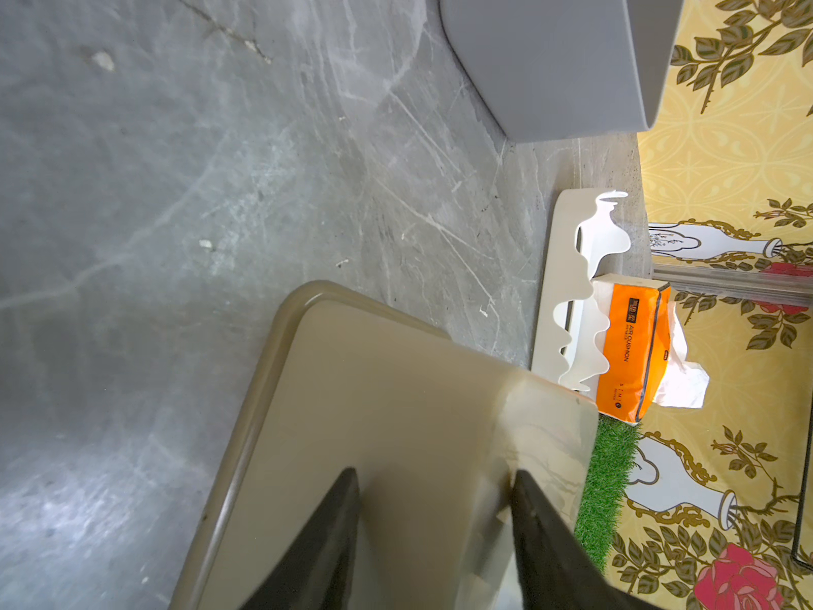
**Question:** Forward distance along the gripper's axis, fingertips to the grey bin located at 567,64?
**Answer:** 5.2 in

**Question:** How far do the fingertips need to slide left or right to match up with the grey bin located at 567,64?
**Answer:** 2.6 in to the right

